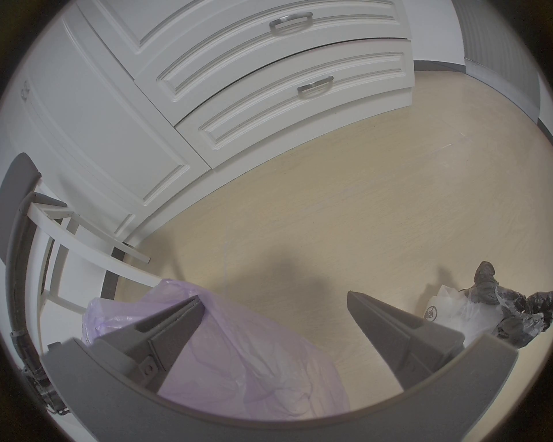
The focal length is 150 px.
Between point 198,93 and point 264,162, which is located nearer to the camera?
point 198,93

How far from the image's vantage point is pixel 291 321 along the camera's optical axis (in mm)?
222

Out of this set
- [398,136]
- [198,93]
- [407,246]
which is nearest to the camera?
[407,246]

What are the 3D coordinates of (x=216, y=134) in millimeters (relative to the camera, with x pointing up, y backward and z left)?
(253, -379, 176)

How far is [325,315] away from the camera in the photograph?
0.206m

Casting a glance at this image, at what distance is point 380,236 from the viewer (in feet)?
0.748

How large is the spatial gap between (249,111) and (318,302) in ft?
1.556

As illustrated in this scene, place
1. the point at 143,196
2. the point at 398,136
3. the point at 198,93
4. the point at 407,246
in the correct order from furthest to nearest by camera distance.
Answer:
the point at 143,196, the point at 398,136, the point at 198,93, the point at 407,246

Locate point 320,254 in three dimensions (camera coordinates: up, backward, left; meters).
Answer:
(-0.060, -0.261, -0.080)

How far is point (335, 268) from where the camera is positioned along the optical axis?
237 millimetres

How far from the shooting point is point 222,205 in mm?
476

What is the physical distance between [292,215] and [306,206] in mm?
39

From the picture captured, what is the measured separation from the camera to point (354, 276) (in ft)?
0.712

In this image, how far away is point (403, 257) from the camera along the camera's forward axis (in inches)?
7.60

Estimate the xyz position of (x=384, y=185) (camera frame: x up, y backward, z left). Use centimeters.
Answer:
(7.7, -27.1, -22.9)

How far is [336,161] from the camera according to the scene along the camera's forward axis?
1.197ft

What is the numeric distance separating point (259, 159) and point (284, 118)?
0.158 metres

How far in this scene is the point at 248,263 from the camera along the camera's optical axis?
31.8cm

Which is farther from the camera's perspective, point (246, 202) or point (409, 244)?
point (246, 202)

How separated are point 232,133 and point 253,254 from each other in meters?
0.348

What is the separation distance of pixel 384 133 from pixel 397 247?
1.161 feet

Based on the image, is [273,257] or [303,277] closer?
[303,277]

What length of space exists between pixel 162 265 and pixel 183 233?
150 mm
